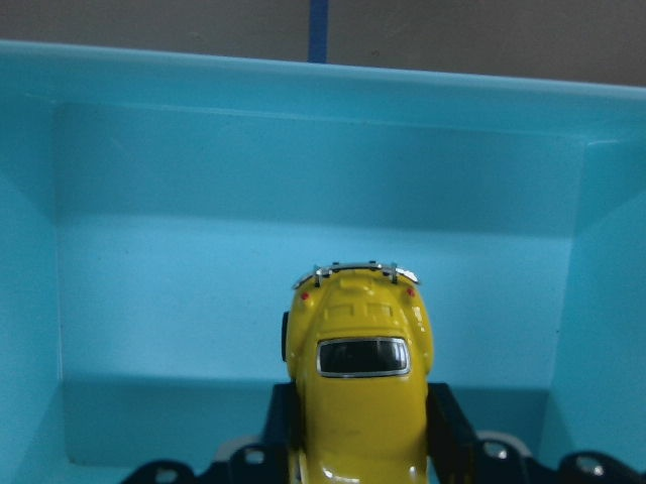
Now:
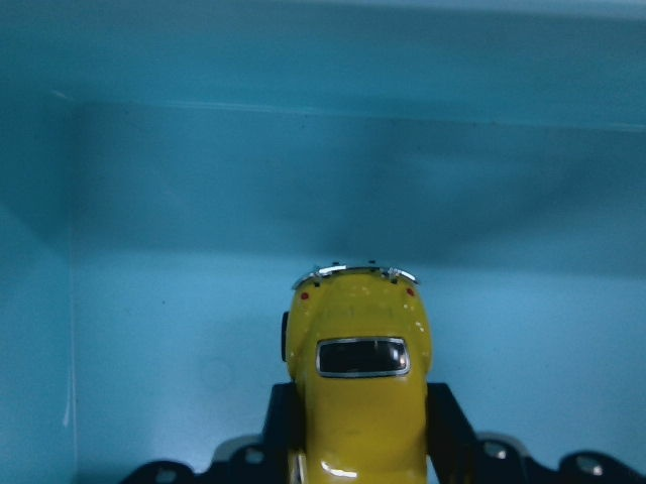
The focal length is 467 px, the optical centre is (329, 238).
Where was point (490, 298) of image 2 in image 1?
[369, 249]
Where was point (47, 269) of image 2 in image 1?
[38, 229]
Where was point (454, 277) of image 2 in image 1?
[344, 234]
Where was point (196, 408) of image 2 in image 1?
[154, 334]
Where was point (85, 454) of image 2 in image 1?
[68, 371]
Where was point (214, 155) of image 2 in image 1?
[164, 144]
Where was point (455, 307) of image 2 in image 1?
[345, 255]
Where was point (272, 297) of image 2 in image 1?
[210, 250]
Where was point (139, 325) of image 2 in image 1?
[109, 271]
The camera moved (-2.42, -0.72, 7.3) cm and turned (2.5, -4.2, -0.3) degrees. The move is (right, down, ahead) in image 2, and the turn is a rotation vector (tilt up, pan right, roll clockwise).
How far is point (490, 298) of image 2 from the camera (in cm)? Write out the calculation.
Match in image 1: (369, 249)
Lens distortion: small
With the camera's turn undone = (369, 249) rotated by (-2.5, 4.2, 0.3) degrees = (404, 270)
Shift in x = 404 - 490 = -86 px
Pixels from centre = 404 - 329 = 75 px
Depth = (focal length · move right - pixels from centre · move ahead) / shift = (467 · (-2.42) - 75 · 7.3) / (-86) = (-1130.14 - 547.5) / (-86) = -1677.64 / (-86) = 19.5 cm
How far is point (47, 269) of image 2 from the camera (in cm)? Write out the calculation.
Match in image 1: (38, 229)
Lens distortion: small
With the camera's turn undone = (38, 229) rotated by (-2.5, 4.2, 0.3) degrees = (84, 248)
Shift in x = 84 - 47 = 37 px
Pixels from centre = 84 - 329 = -245 px
Depth = (focal length · move right - pixels from centre · move ahead) / shift = (467 · (-2.42) - (-245) · 7.3) / 37 = (-1130.14 - (-1788.5)) / 37 = 658.36 / 37 = 17.8 cm
